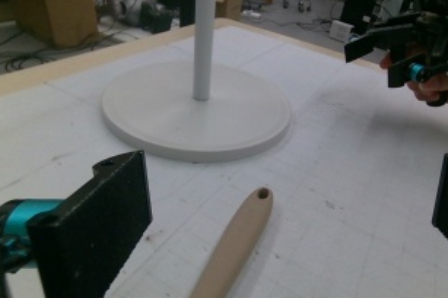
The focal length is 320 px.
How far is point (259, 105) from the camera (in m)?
0.369
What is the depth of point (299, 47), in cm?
60.6
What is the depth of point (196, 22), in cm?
31.0
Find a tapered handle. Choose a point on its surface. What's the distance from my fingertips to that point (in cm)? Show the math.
Where the fingertips would meet: at (286, 170), depth: about 11.4 cm
Tapered handle: at (235, 247), depth: about 20.1 cm
Ahead = object depth - fingertip depth = 20.1 - 11.4 = 8.7 cm
Right of the fingertips: about -2.5 cm
Down from the fingertips: about 5.5 cm
Straight-line distance = sqrt(ahead^2 + right^2 + down^2) = sqrt(8.7^2 + (-2.5)^2 + 5.5^2) = 10.6 cm
